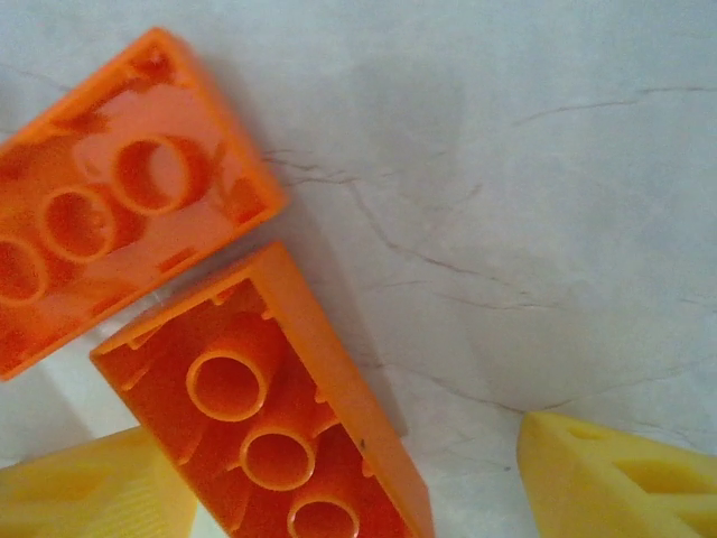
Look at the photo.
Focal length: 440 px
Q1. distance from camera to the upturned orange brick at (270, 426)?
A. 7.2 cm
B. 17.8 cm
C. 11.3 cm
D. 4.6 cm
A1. A. 7.2 cm

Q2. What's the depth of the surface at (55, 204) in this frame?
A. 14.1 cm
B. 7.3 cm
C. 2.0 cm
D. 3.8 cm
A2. B. 7.3 cm

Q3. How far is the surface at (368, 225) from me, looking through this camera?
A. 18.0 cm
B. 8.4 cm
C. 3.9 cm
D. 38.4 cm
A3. B. 8.4 cm

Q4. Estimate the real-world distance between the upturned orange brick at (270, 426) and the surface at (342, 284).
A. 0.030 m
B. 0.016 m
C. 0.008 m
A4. A. 0.030 m

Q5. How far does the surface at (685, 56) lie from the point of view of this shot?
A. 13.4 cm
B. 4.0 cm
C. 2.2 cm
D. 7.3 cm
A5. D. 7.3 cm

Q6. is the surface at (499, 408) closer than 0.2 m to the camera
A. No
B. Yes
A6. B. Yes

